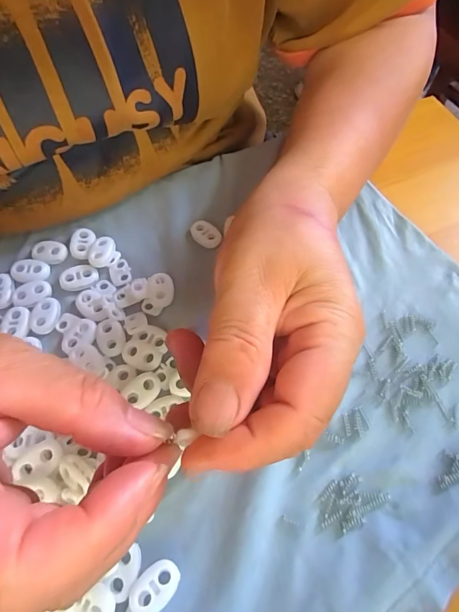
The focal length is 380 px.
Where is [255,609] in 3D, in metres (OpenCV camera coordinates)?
(0.011, 0.130, 0.166)

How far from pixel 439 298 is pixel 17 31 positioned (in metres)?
0.26

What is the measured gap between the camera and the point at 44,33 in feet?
0.55

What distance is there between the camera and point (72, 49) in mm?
174

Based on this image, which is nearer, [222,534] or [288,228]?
[288,228]

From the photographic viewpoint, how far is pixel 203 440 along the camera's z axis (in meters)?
0.12

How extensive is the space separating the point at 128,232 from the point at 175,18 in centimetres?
12.3

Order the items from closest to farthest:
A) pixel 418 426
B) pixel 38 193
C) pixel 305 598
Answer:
1. pixel 305 598
2. pixel 418 426
3. pixel 38 193

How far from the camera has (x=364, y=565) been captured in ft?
0.55

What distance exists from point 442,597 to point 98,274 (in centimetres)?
23.4

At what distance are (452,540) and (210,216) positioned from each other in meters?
0.21

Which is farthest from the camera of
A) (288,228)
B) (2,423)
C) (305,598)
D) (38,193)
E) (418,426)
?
(38,193)

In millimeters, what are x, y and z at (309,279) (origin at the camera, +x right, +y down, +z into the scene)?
(29, -10, 136)

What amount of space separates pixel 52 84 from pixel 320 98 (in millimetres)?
142

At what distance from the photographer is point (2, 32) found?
6.29 inches

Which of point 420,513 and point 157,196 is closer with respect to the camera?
point 420,513

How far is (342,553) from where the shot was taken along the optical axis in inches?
6.78

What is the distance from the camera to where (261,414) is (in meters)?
0.12

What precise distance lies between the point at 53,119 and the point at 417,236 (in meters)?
0.22

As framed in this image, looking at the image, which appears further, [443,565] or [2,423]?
[443,565]

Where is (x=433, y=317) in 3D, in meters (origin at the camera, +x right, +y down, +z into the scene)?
(0.122, 0.007, 0.224)

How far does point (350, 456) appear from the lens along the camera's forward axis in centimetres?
19.1

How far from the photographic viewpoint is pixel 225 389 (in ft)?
0.40
